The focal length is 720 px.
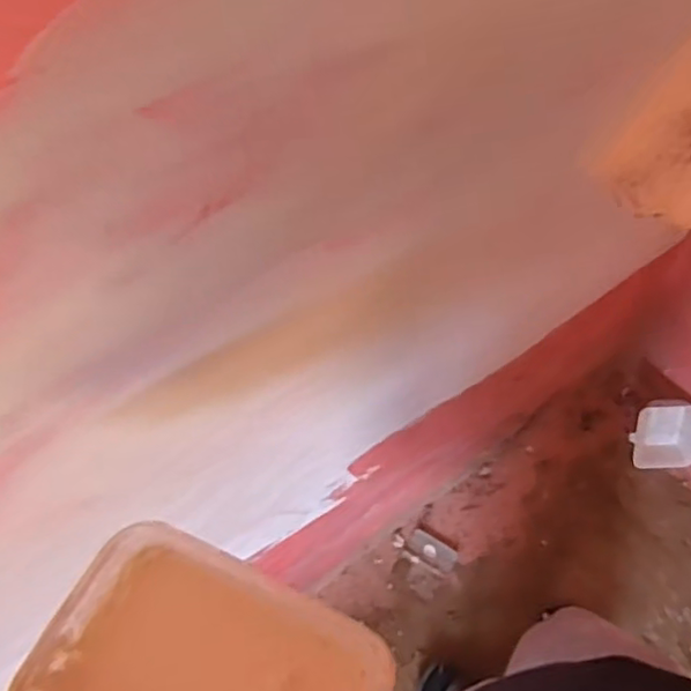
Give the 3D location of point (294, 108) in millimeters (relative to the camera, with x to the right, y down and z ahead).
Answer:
(-22, -110, 340)

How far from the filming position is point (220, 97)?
1.015 feet

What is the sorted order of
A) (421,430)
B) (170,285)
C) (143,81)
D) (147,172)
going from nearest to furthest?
(143,81) < (147,172) < (170,285) < (421,430)

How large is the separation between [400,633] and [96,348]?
1.294 meters

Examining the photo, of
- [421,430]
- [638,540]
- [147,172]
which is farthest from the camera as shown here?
[638,540]

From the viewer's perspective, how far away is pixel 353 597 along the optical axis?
152.1 centimetres

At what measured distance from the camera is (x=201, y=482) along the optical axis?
0.650 metres

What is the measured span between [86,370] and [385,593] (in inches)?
49.34

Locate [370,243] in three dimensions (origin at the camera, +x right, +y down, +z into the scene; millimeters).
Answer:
(19, -68, 483)

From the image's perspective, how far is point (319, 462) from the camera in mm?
845

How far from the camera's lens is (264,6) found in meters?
0.281

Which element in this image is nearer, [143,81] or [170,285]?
[143,81]

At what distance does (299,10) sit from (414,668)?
1.410 meters

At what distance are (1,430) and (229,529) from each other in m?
0.445

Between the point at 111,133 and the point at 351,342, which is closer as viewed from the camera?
the point at 111,133

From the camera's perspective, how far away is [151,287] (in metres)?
0.392

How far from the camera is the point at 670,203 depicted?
32.8cm

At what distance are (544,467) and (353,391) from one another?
985 millimetres

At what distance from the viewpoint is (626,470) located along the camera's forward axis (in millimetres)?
1535

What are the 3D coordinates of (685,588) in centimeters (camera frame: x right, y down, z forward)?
(73.2, 52.6, 144.4)

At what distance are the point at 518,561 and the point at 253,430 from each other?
1.070m

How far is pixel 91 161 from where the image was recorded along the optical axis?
30.3 centimetres

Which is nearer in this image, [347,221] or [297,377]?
[347,221]
